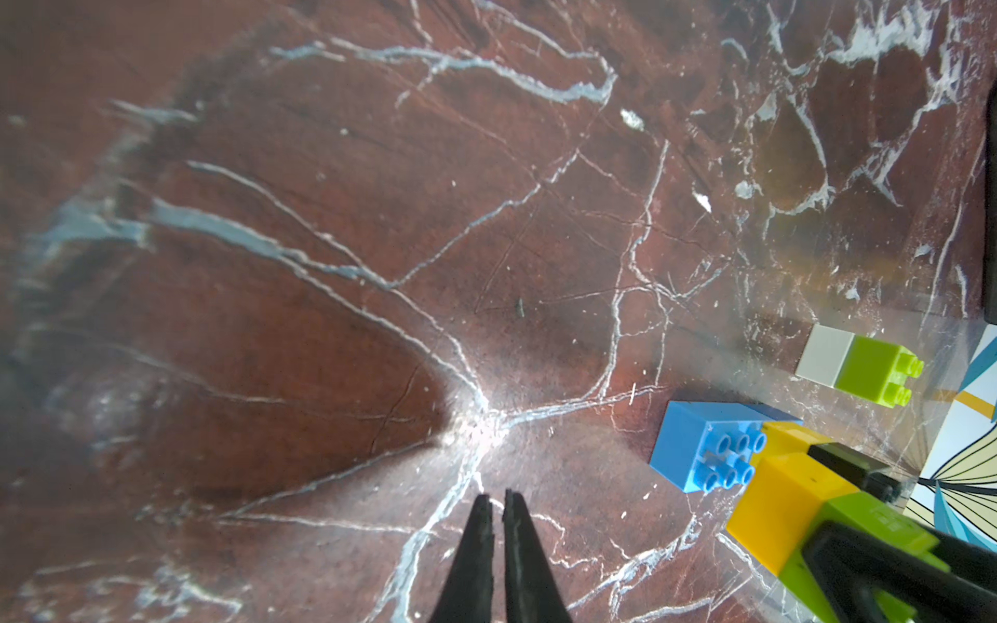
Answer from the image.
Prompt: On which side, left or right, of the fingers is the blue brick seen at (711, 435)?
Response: right

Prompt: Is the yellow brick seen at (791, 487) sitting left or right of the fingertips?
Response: right

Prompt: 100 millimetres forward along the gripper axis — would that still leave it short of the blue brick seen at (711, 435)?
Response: no

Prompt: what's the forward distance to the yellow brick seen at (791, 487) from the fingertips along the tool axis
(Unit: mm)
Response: 28

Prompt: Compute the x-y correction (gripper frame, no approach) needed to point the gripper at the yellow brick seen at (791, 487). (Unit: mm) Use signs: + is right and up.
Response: [113, -29]

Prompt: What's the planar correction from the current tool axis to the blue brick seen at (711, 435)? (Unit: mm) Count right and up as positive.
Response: [92, -24]

